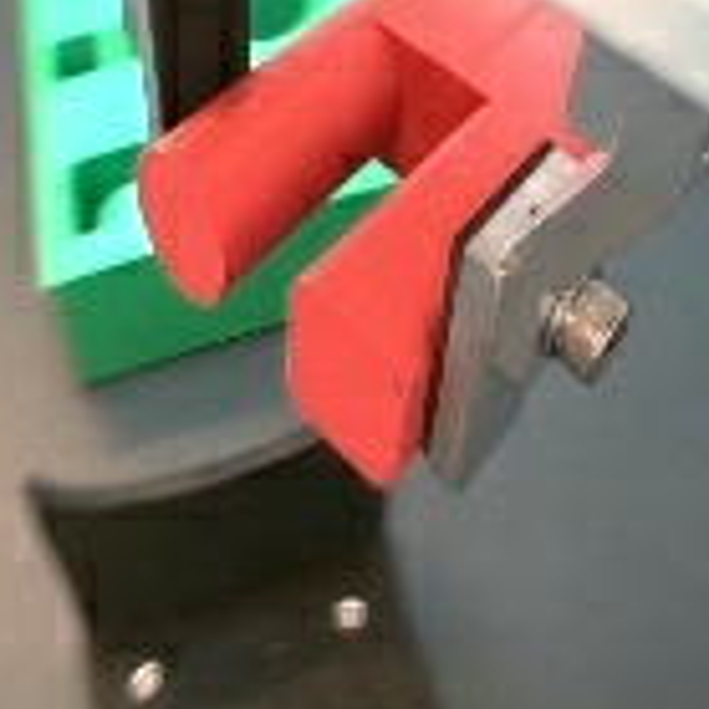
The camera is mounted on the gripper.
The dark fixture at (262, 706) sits 27.3 cm from the camera.
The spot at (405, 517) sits 31.9 cm from the camera.
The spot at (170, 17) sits 14.2 cm from the camera.
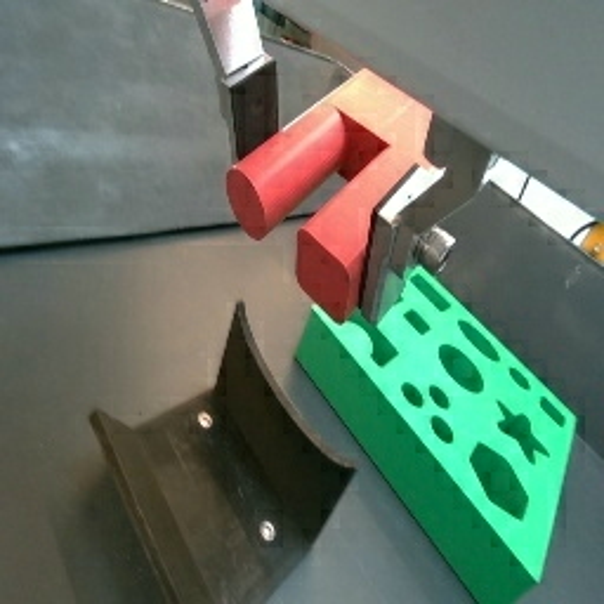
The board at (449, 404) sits 33.5 cm from the camera.
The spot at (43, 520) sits 20.7 cm from the camera.
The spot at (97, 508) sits 22.1 cm from the camera.
